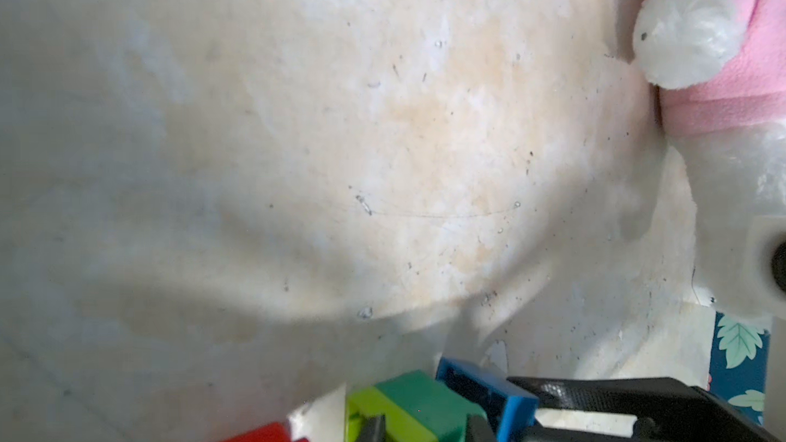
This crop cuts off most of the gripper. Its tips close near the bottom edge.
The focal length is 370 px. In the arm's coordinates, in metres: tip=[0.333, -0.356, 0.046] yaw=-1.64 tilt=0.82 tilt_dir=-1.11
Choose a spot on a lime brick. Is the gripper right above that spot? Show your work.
Lime brick: at (405, 441)
Going straight down, the gripper lands at: (430, 433)
Error right in the picture ≈ -0.007 m
Error up in the picture ≈ 0.001 m
Picture right, in the arm's axes = (cos(yaw), sin(yaw)) = (cos(-1.64), sin(-1.64)) = (-0.069, -0.998)
Picture up, in the arm's axes = (-sin(yaw), cos(yaw)) = (0.998, -0.069)
Move = error right × picture right + error up × picture up = -0.007 × (-0.069, -0.998) + 0.001 × (0.998, -0.069) = (0.001, 0.007) m
Goal = tip + move = (0.333, -0.356) + (0.001, 0.007) = (0.334, -0.349) m
Length of the move = √(0.001² + 0.007²) = 0.007 m
Lined up (within 0.02 m)? 0.007 < 0.02, so yes
